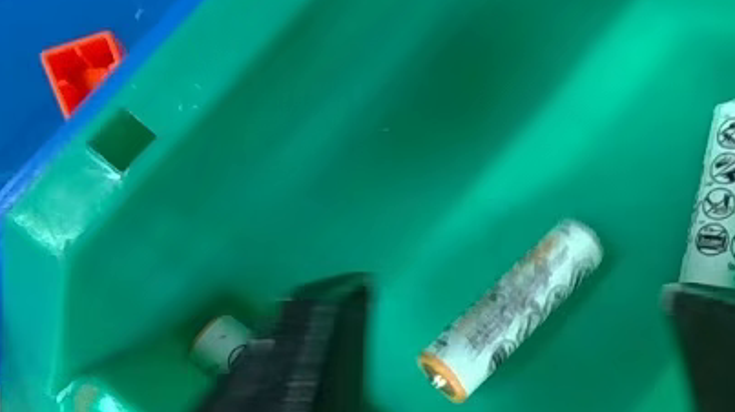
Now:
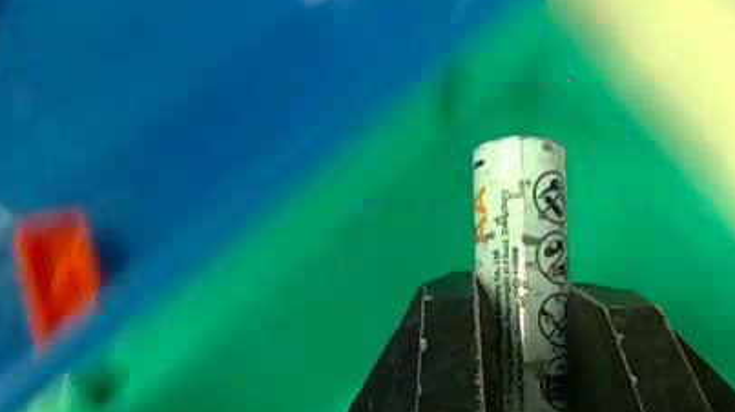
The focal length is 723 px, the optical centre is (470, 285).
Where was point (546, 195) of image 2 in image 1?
moved
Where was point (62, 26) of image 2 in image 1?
out of view
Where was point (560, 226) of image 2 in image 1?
moved
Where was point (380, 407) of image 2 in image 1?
on the gripper
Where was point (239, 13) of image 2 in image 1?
out of view
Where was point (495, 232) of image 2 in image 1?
moved
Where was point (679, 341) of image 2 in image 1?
on the gripper
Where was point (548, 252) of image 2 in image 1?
moved
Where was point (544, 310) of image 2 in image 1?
moved
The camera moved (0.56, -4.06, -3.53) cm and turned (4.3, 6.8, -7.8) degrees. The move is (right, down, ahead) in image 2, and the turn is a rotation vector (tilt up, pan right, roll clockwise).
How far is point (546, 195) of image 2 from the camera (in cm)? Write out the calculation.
Same point in image 1: it moved, so can't triangulate
Estimated depth ~ 10.5 cm
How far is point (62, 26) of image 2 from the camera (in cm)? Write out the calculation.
Same point in image 1: out of view, so can't triangulate
Estimated depth ~ 19.4 cm
